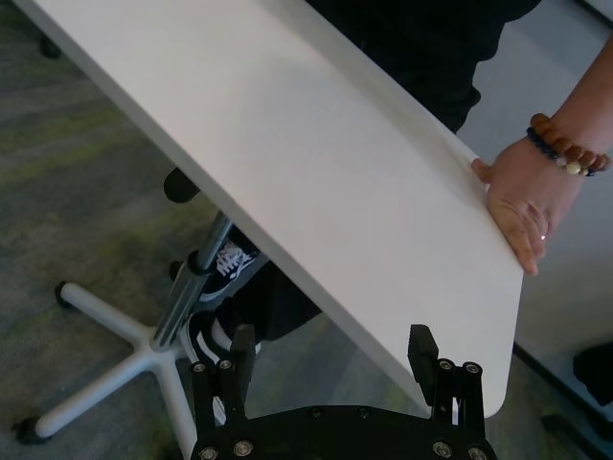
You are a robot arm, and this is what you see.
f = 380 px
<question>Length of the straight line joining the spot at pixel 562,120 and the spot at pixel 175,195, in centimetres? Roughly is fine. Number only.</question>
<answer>39</answer>
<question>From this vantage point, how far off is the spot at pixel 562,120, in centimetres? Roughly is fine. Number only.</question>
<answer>38</answer>
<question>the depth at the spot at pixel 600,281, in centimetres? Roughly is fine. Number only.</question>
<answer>132</answer>
